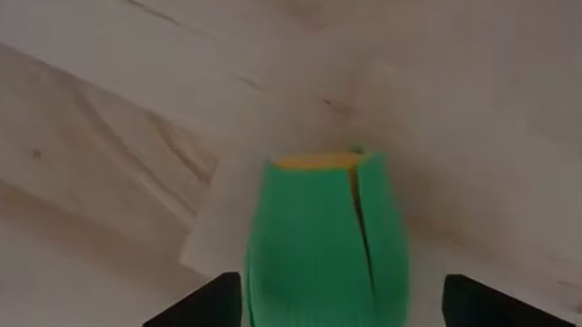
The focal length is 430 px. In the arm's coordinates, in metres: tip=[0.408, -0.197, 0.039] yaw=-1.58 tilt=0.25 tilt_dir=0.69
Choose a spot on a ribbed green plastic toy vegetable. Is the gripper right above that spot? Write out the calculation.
Ribbed green plastic toy vegetable: at (326, 259)
Spot straight below the gripper: (347, 288)
Offset right in the picture ~ -0.006 m
Offset up in the picture ~ 0.008 m
Picture right, in the arm's axes = (cos(yaw), sin(yaw)) = (cos(-1.58), sin(-1.58)) = (-0.009, -1.000)
Picture up, in the arm's axes = (-sin(yaw), cos(yaw)) = (1.000, -0.009)
Move = offset right * picture right + offset up * picture up = -0.006 * (-0.009, -1.000) + 0.008 * (1.000, -0.009) = (0.008, 0.006) m
New position = tip + move = (0.408, -0.197) + (0.008, 0.006) = (0.416, -0.191) m
Distance to move = sqrt(0.008**2 + 0.006**2) = 0.010 m
Lined up (within 0.02 m)? 0.010 < 0.02, so yes
